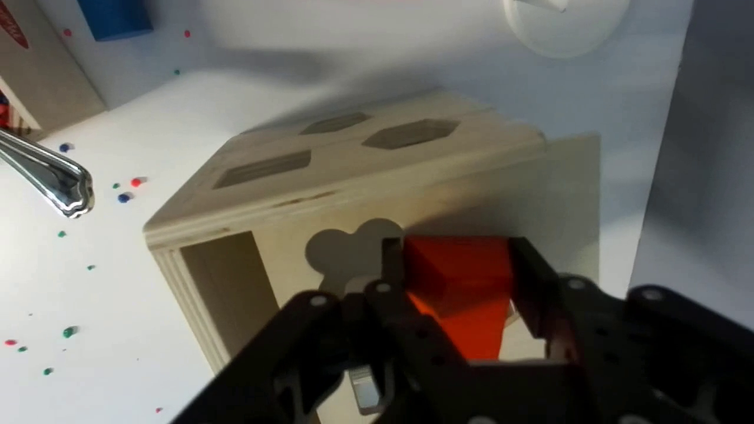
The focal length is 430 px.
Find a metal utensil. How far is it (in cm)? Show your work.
Position in the image: (49, 176)
Opposite edges: (31, 184), (59, 153)
Size in pixels = √((59 − 31)² + (184 − 153)²) = 42 px
Real size ≈ 2.0 cm
Distance from the camera = focal length × real size / size in pixels = 430 × 2.0 / 42 = 20.5 cm
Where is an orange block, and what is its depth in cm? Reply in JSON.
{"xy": [465, 318], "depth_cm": 14.6}
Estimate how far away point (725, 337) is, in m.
0.100
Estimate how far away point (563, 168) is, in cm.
15.4
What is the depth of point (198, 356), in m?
0.333
